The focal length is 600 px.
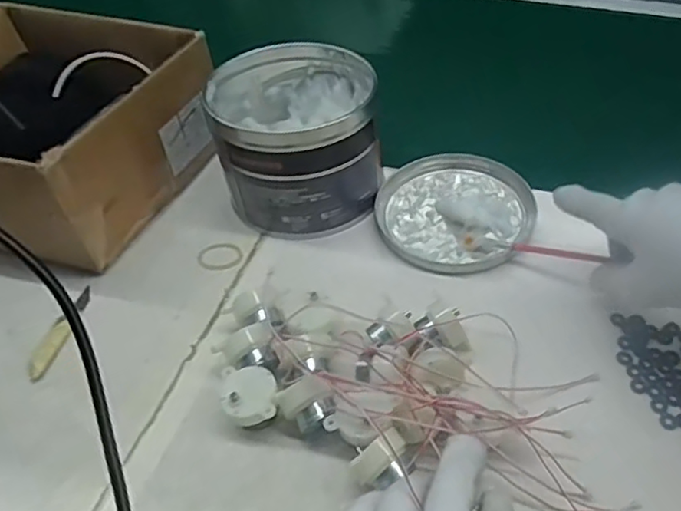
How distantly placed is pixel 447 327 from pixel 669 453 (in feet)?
0.496

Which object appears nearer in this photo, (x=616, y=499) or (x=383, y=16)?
(x=616, y=499)

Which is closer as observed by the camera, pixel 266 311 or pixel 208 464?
pixel 208 464

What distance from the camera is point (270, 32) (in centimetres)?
178.1

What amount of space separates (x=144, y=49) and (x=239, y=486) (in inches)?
14.61

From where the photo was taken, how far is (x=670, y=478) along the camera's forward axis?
32.4 cm

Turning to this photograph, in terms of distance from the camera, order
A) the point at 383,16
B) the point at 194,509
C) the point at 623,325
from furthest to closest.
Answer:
the point at 383,16
the point at 623,325
the point at 194,509

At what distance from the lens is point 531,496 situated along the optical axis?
32.0 centimetres

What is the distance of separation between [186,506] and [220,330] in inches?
4.50

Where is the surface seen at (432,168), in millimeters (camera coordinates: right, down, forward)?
(83, -78, 527)

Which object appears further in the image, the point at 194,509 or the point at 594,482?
the point at 194,509

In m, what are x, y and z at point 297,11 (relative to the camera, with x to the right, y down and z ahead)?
(-0.114, -0.696, 1.720)

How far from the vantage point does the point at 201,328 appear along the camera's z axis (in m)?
0.440

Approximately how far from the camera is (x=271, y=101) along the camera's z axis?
536 mm

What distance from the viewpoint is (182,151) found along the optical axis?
1.739 ft

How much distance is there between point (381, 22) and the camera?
1.646 meters

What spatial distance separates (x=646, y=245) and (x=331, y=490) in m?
0.230

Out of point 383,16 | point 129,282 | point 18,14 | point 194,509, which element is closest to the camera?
point 194,509

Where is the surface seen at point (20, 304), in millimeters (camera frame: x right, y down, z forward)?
(-216, 31, 474)

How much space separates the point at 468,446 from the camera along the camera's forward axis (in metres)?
0.317

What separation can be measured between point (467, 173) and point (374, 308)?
7.31 inches

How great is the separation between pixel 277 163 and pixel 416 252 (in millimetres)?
122

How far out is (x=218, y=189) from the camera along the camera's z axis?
1.744ft
